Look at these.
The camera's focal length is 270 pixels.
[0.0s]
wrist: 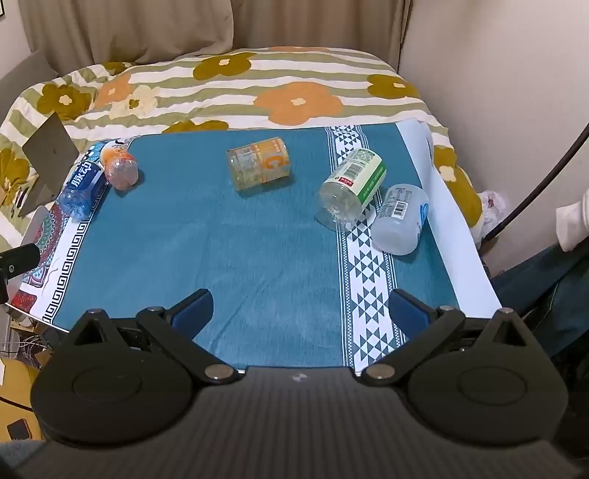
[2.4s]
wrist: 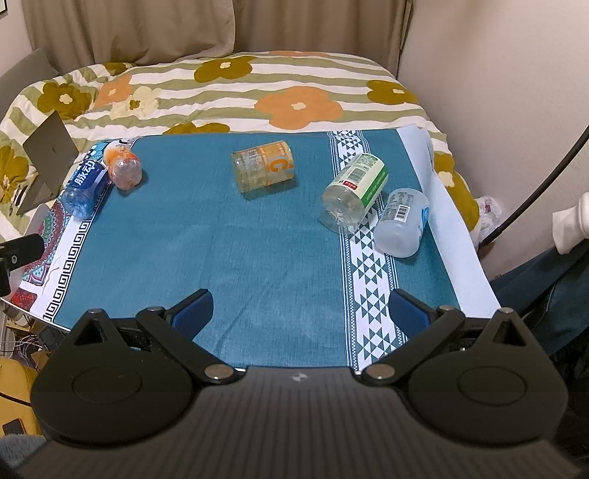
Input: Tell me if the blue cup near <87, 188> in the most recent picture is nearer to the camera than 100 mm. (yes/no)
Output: No
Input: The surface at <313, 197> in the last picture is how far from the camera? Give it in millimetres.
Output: 394 mm
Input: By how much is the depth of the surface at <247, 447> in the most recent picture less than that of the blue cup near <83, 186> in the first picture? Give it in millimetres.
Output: 293 mm
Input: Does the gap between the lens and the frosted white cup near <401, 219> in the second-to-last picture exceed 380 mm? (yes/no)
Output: No
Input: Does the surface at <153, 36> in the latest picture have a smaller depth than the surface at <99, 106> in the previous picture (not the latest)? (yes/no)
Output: No
